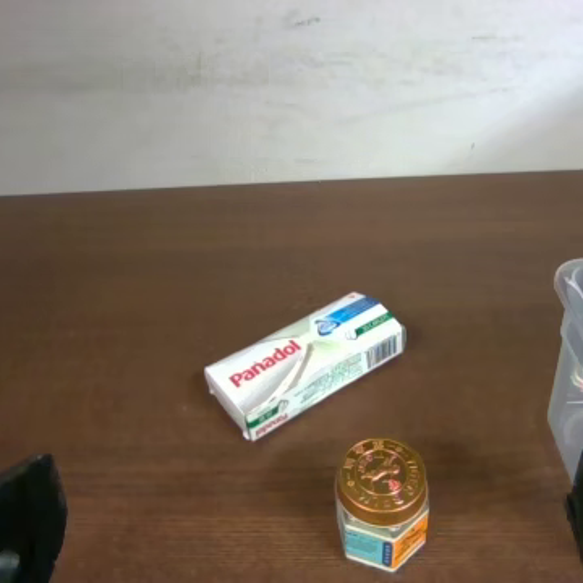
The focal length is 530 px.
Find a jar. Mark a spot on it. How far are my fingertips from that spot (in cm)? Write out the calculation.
Where the fingertips would meet: at (317, 478), depth: about 9.5 cm
Jar: at (379, 478), depth: about 22.4 cm
Ahead = object depth - fingertip depth = 22.4 - 9.5 = 12.9 cm
Right of the fingertips: about 2.5 cm
Down from the fingertips: about 4.5 cm
Straight-line distance = sqrt(ahead^2 + right^2 + down^2) = sqrt(12.9^2 + 2.5^2 + 4.5^2) = 13.9 cm
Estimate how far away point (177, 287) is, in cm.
45.0
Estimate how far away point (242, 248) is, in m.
0.50
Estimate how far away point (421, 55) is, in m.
0.55
